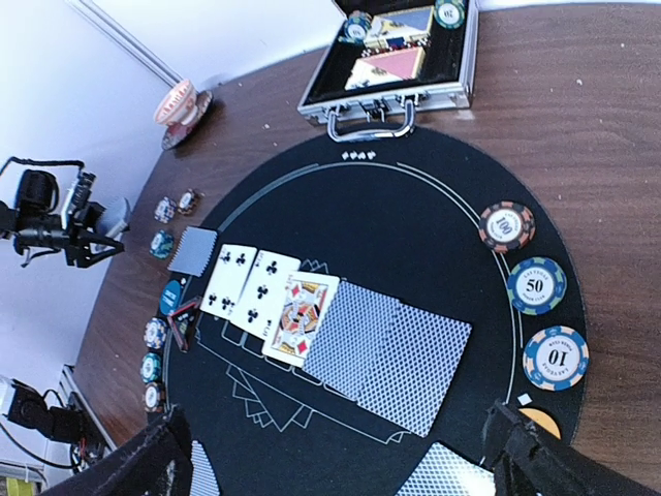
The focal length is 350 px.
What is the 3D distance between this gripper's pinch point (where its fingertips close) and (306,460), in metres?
0.197

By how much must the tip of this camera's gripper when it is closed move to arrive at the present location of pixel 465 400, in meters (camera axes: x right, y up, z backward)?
(0.086, -0.050, -0.118)

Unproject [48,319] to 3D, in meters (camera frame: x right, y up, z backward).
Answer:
(-0.615, -0.159, -0.562)

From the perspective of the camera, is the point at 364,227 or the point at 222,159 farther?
the point at 222,159

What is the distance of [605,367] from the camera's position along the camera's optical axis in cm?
16.9

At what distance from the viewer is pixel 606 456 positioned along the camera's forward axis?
144 mm

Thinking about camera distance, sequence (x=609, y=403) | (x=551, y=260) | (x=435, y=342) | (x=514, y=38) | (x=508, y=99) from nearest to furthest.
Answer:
(x=609, y=403) → (x=551, y=260) → (x=435, y=342) → (x=508, y=99) → (x=514, y=38)

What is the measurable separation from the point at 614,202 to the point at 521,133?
104 mm

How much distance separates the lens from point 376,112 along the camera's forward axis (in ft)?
1.167

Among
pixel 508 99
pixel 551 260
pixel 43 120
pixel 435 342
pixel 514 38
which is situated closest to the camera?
pixel 551 260

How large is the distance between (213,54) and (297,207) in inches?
19.91

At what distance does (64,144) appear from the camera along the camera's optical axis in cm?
56.5

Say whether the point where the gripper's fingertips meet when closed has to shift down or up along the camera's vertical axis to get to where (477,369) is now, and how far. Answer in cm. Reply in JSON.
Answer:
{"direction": "down", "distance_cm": 3.0}

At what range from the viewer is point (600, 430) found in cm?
15.4

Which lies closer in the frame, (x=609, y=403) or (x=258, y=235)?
(x=609, y=403)

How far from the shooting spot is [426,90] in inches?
12.25

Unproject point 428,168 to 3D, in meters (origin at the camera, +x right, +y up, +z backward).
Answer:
(0.084, 0.069, -0.306)

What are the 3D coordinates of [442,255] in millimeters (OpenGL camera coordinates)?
(83, -8, -265)

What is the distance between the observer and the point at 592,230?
0.683ft

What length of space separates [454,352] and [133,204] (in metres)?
0.758

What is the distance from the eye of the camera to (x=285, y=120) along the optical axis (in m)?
0.473

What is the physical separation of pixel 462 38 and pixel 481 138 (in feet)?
0.444

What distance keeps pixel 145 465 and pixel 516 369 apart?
0.710ft

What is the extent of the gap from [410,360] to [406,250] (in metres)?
0.089

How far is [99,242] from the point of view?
1.534 ft

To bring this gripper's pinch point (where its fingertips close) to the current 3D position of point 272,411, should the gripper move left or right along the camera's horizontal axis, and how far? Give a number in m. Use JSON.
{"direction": "left", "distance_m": 0.058}
